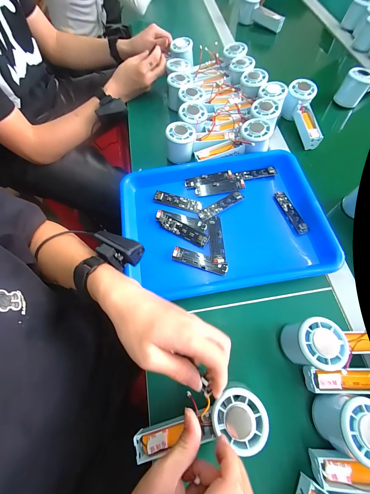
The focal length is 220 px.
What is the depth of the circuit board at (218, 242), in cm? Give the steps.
Edges: (212, 216), (218, 262)
Real size ≈ 7.8 cm
Apparent size = √((218 - 212)² + (262 - 216)²) = 46 px
Depth = focal length · real size / apparent size = 220 · 7.8 / 46 = 37.3 cm
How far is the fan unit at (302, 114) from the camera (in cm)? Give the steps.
Edges: (298, 78), (306, 150)
Real size ≈ 15.9 cm
Apparent size = √((306 - 298)² + (150 - 78)²) = 72 px
Depth = focal length · real size / apparent size = 220 · 15.9 / 72 = 48.6 cm
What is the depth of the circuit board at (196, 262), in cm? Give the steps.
Edges: (172, 253), (227, 269)
Real size ≈ 9.5 cm
Apparent size = √((227 - 172)² + (269 - 253)²) = 57 px
Depth = focal length · real size / apparent size = 220 · 9.5 / 57 = 36.7 cm
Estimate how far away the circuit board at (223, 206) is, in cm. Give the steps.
Edges: (199, 217), (242, 194)
Real size ≈ 8.9 cm
Apparent size = √((242 - 199)² + (217 - 194)²) = 49 px
Depth = focal length · real size / apparent size = 220 · 8.9 / 49 = 40.0 cm
